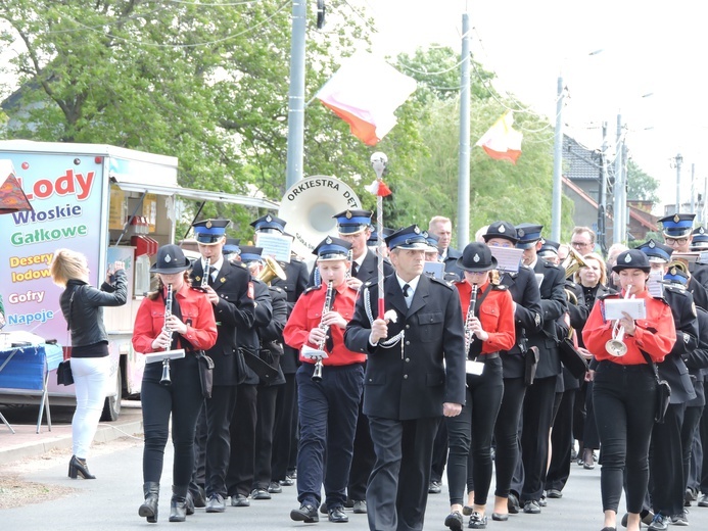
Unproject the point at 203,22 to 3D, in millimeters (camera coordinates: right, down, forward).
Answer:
(-3351, -5414, 29969)

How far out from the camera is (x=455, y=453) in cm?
987

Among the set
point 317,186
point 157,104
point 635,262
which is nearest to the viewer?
point 635,262

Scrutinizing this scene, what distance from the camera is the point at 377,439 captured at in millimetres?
8422

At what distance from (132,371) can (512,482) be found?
796cm

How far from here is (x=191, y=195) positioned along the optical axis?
18125 mm

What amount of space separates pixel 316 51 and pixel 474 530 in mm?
22948

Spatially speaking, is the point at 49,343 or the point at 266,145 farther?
the point at 266,145

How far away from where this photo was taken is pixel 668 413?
9.74m

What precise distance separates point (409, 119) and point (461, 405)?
2565cm

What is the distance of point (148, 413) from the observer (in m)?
9.69

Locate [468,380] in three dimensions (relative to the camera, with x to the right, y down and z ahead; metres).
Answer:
(0.85, 0.86, 9.99)

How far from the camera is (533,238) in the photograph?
11148mm

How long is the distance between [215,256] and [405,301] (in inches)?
105

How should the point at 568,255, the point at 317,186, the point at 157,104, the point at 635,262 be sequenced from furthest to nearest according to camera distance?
1. the point at 157,104
2. the point at 317,186
3. the point at 568,255
4. the point at 635,262

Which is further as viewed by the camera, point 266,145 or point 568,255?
point 266,145

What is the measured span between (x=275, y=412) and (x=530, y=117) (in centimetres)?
4736

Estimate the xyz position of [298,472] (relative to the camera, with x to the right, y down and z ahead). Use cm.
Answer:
(-42, 156, 1011)

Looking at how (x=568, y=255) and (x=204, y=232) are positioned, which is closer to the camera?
(x=204, y=232)

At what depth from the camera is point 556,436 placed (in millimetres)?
12109

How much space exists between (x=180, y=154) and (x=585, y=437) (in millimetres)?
16083

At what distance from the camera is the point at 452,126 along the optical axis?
182ft

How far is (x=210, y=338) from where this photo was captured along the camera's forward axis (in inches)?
388
